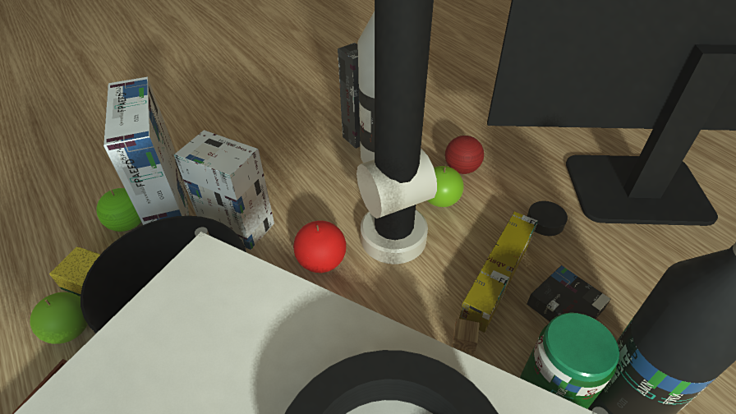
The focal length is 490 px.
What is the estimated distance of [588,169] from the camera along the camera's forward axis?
90.1 cm

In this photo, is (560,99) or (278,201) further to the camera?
(278,201)

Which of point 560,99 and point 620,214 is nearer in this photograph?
point 560,99

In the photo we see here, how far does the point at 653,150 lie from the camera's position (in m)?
0.775

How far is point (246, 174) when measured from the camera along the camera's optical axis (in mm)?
704

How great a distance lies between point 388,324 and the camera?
0.281 meters

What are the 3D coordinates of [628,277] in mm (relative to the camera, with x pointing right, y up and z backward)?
(395, -106, -744)

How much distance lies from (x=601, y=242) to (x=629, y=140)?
30.1 cm

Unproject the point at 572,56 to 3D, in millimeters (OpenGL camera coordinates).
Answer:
(290, 213, -695)

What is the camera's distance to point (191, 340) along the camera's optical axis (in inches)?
10.82

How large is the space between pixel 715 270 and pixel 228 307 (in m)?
0.394

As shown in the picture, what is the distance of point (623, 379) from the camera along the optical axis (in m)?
0.527

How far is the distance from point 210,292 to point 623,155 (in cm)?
88.4

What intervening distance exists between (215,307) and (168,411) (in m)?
0.061

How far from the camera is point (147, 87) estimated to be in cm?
73.5

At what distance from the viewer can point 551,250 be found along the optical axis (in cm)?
78.2

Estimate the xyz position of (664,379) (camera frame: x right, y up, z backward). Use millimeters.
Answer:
(289, -168, -480)

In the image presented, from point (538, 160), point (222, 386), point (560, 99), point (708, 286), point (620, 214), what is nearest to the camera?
point (222, 386)

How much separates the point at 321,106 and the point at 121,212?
46.8cm

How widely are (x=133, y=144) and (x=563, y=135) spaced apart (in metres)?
0.784

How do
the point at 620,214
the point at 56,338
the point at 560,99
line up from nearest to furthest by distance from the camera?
the point at 56,338
the point at 560,99
the point at 620,214

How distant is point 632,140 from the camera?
97.4 centimetres
